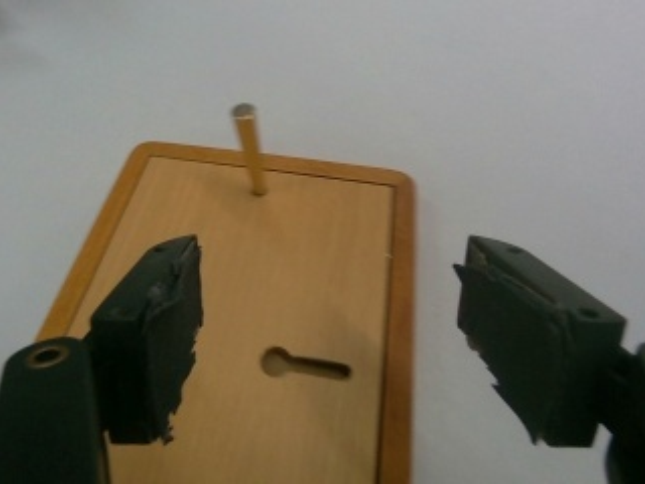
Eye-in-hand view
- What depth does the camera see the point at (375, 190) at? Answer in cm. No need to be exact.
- 18 cm
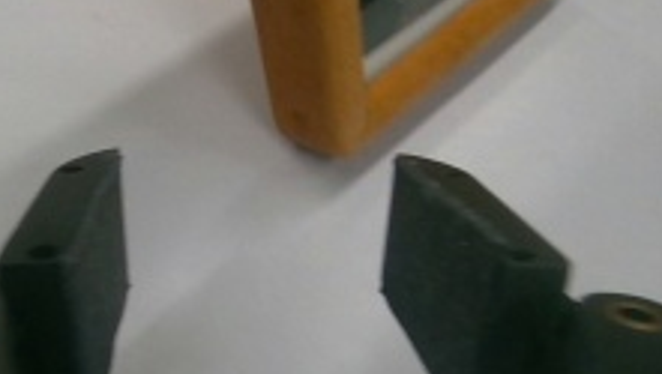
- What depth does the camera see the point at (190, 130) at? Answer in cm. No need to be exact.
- 16 cm
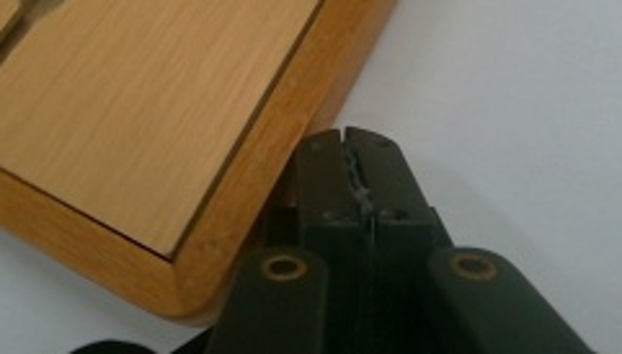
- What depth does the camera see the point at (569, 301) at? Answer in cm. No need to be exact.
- 11 cm
